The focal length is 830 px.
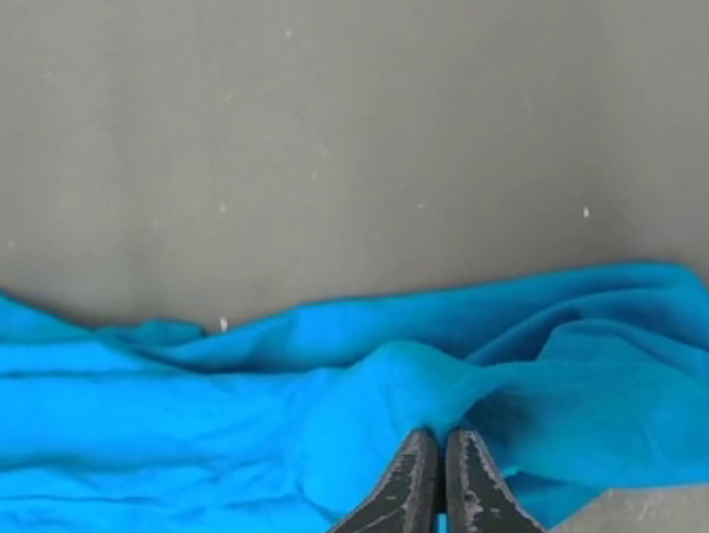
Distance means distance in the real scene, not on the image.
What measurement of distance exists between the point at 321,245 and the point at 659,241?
14.0 centimetres

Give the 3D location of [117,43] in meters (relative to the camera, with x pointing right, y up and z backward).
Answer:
(-0.109, 0.103, -0.413)

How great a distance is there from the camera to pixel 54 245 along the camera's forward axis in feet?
1.402

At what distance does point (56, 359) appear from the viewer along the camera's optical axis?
38.4 cm

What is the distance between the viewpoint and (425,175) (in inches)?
13.29

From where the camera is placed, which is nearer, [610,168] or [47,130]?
[610,168]

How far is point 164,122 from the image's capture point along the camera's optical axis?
0.399m

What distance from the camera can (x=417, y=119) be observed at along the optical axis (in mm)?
340

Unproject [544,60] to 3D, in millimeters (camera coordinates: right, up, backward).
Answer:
(73, 78, -317)

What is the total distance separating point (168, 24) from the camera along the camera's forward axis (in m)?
0.400

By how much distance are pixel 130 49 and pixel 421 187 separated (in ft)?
0.534

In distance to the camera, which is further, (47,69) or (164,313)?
(47,69)

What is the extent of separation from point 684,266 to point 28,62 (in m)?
0.330

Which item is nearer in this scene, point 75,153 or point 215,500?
point 215,500

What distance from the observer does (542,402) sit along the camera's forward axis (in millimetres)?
233

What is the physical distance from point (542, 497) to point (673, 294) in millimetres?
83

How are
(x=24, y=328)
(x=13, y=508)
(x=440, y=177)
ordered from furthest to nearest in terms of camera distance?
(x=24, y=328)
(x=13, y=508)
(x=440, y=177)

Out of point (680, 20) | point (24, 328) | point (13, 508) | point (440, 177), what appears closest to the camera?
point (680, 20)

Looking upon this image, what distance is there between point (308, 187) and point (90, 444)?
144 mm

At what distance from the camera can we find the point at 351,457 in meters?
0.309

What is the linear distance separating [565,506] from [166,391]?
0.169 meters

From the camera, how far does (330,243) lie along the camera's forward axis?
0.356 metres

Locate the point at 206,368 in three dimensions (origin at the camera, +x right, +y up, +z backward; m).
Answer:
(-0.062, -0.044, -0.363)
